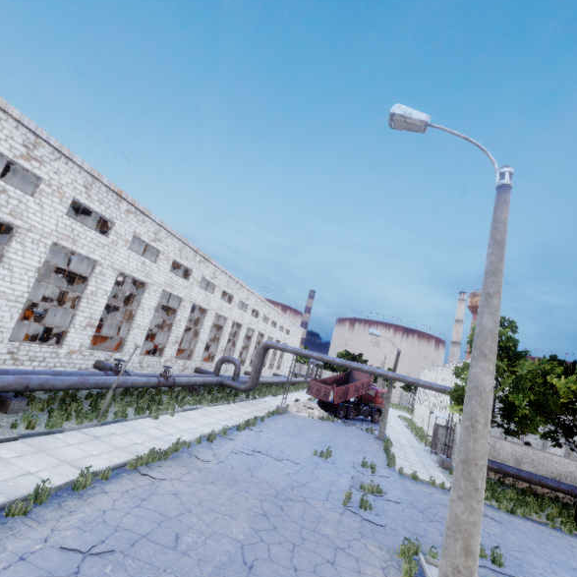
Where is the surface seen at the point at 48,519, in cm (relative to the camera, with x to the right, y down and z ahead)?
(-498, 480, 660)

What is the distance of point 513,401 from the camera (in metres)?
18.2

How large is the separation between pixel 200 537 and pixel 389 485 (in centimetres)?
1068

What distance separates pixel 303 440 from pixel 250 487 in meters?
8.69

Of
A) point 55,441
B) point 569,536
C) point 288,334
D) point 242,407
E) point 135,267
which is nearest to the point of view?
point 55,441

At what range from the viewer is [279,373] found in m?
59.6

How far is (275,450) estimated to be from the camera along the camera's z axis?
15.4 m

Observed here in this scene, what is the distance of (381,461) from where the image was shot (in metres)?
18.8

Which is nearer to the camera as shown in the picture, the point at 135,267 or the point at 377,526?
the point at 377,526

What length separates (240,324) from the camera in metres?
39.5

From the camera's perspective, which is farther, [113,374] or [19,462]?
[113,374]

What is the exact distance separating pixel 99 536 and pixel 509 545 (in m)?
13.7

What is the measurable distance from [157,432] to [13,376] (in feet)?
18.5

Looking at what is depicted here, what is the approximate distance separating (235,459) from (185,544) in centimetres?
598

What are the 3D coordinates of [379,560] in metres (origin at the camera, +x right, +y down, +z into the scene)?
(2.40, 7.17, 8.34)

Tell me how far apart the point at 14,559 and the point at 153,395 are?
1343 centimetres

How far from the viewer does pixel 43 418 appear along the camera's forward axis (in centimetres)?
1178

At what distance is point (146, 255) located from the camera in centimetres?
3544

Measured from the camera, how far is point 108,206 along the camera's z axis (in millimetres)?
18468

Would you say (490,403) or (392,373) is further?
(392,373)

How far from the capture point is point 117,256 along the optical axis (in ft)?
64.7

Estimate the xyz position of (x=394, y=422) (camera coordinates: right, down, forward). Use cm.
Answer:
(1383, 1745, 4112)

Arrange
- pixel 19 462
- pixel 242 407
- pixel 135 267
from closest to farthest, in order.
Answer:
pixel 19 462 → pixel 135 267 → pixel 242 407
